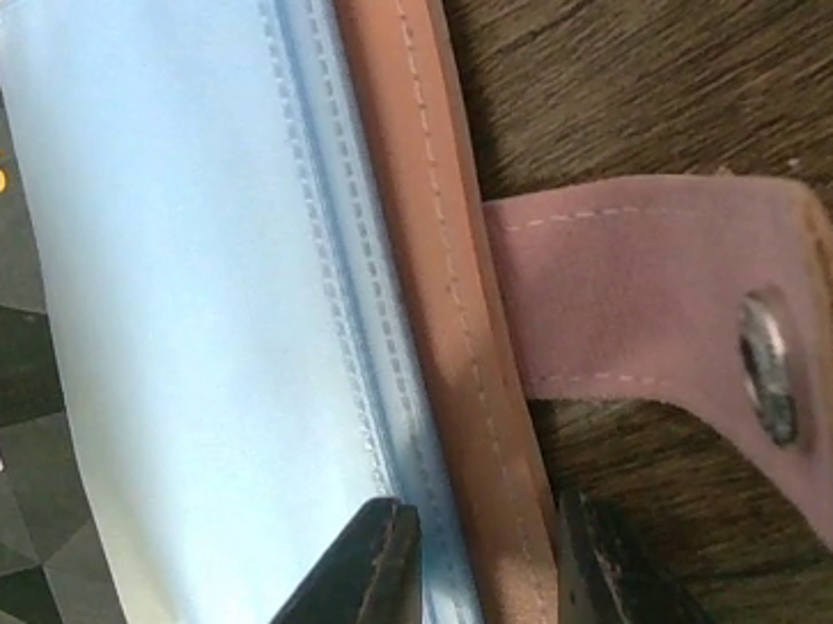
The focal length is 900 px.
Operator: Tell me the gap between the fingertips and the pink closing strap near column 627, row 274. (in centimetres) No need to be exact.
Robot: Roughly 3cm
